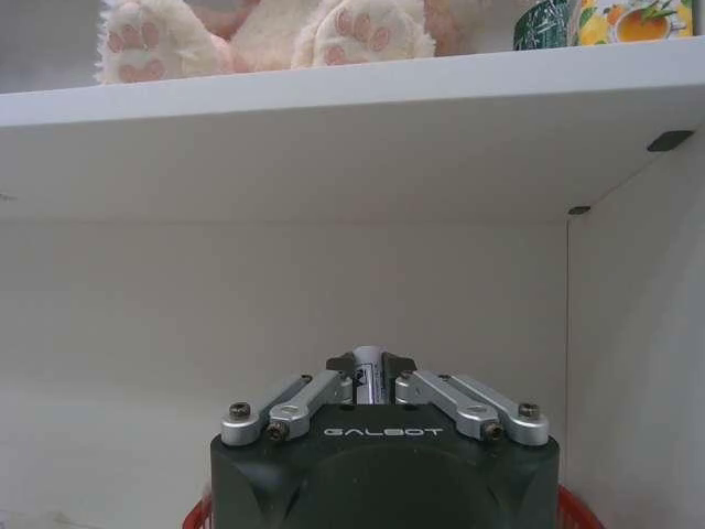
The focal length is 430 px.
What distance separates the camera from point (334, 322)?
412 millimetres

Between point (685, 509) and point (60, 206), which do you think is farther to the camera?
point (60, 206)

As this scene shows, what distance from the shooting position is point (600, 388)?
0.282 meters

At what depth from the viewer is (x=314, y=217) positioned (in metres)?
0.401

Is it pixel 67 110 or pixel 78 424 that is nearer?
pixel 67 110

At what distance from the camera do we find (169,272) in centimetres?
45.7

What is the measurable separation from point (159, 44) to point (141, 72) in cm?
1.7

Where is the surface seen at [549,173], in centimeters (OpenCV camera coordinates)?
(11.5, -5.4, 24.5)

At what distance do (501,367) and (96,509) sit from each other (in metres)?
0.439

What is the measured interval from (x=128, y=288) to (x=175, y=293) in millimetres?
60

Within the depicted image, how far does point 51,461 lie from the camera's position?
0.468m

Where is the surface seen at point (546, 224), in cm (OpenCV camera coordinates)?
(17.5, -3.8, 37.7)

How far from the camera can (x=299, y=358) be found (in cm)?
41.6

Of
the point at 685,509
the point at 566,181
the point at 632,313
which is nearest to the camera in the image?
the point at 685,509

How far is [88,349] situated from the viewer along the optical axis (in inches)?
18.55

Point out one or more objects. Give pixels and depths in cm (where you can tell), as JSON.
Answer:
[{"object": "slim white-barrelled pen", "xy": [368, 378]}, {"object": "shelf board", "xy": [331, 83], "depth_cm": 17.7}]

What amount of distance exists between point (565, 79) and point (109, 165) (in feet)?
0.852

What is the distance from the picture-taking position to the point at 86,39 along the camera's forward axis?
0.514m
